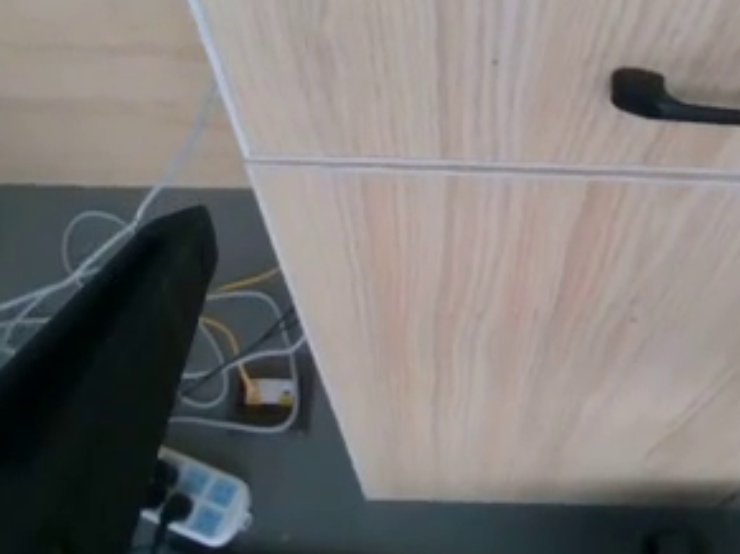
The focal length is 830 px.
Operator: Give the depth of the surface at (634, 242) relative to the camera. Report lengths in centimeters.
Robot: I'd estimate 44.8 cm.
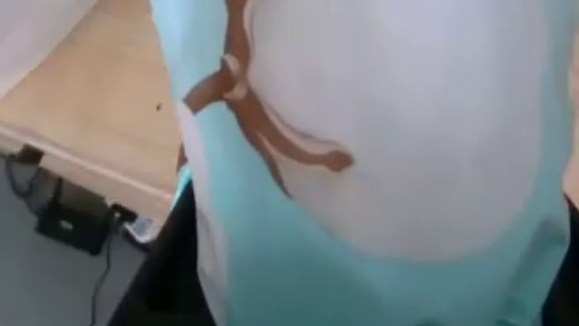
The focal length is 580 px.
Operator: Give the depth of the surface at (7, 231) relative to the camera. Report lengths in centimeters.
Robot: I'd estimate 157.2 cm.
